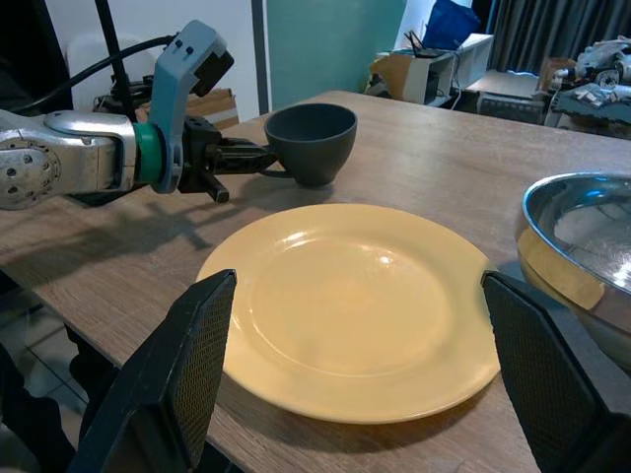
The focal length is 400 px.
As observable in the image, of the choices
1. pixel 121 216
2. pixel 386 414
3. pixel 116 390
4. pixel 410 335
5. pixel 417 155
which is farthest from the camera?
pixel 417 155

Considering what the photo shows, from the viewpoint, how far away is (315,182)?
43.6 cm

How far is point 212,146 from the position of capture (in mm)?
344

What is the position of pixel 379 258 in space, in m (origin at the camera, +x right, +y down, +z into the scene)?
(0.050, 0.023, 0.323)

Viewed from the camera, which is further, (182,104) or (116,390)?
(182,104)

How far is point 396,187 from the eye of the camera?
17.62 inches

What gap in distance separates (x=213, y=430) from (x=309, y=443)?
5.3 centimetres

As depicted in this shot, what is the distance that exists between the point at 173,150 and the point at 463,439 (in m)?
0.278

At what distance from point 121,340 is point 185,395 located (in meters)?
0.228

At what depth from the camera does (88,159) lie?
0.288 m

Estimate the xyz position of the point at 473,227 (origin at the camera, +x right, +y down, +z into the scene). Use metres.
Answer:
(0.146, -0.003, 0.371)

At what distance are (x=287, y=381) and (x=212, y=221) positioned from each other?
229 millimetres

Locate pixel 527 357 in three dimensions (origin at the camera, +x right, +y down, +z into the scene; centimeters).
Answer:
(4.4, 2.7, 8.3)

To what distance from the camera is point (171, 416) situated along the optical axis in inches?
2.57

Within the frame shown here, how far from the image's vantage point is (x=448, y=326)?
25.8 centimetres

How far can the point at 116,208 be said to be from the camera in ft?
1.415

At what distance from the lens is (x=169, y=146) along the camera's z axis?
31.2 cm

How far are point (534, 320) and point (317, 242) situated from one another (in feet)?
0.870

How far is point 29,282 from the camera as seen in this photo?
319mm

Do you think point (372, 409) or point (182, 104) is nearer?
point (372, 409)

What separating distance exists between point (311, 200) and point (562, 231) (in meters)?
0.232

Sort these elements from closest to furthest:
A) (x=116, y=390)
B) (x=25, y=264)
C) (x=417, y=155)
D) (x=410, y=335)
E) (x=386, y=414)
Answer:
(x=116, y=390) < (x=386, y=414) < (x=410, y=335) < (x=25, y=264) < (x=417, y=155)

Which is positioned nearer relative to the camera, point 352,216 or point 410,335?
point 410,335
